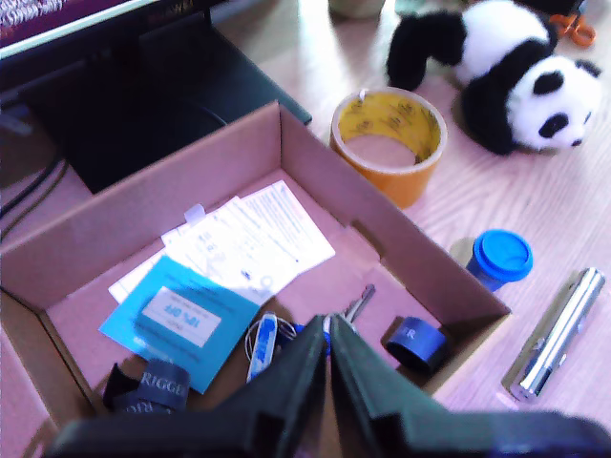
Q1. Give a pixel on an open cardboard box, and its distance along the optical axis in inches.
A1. <401, 239>, 10.7 inches

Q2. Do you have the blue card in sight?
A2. yes

